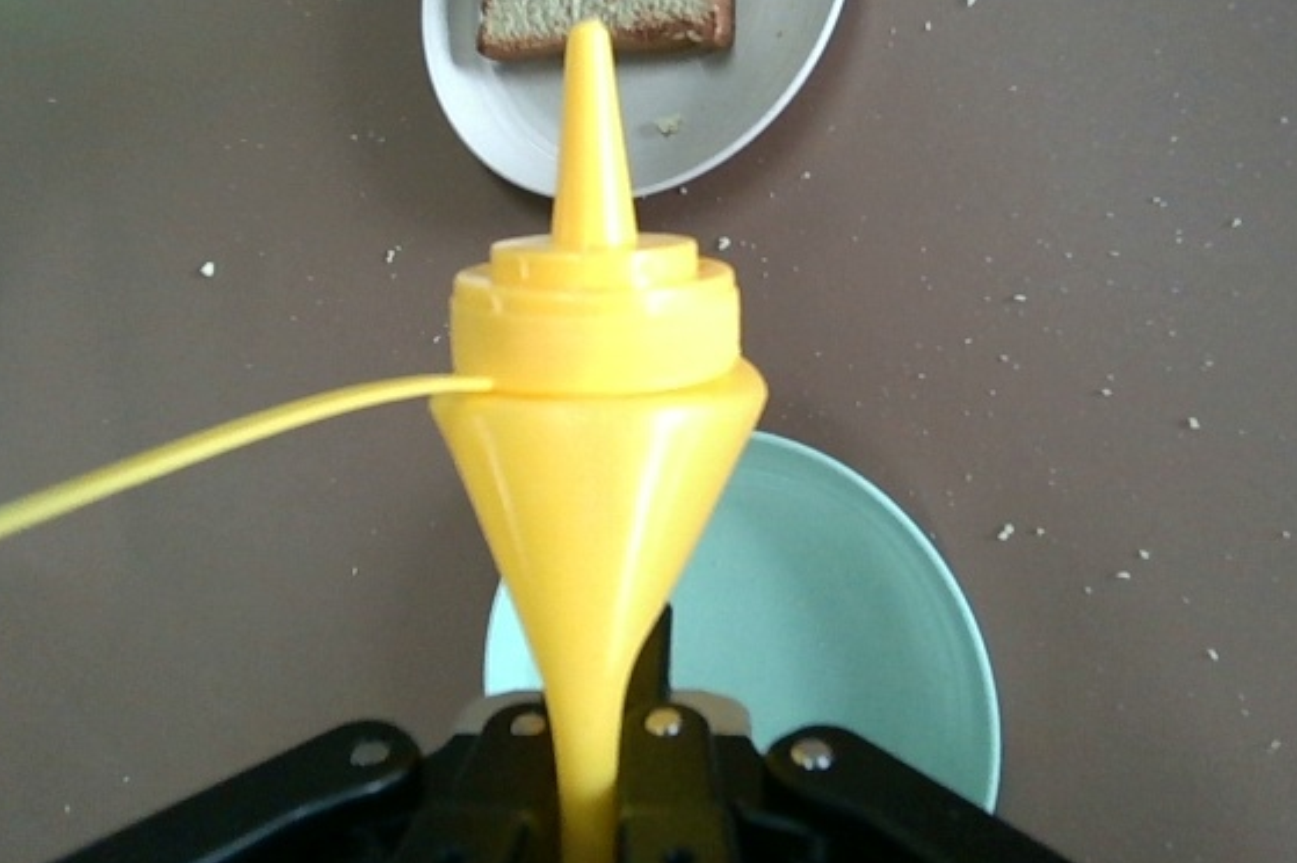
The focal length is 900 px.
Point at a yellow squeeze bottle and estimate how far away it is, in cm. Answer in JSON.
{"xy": [597, 453], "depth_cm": 10.9}
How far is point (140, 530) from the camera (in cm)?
48.7
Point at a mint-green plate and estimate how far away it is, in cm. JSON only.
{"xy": [820, 611], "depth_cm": 33.1}
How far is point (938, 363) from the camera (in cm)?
32.8
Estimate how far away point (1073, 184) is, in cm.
31.5
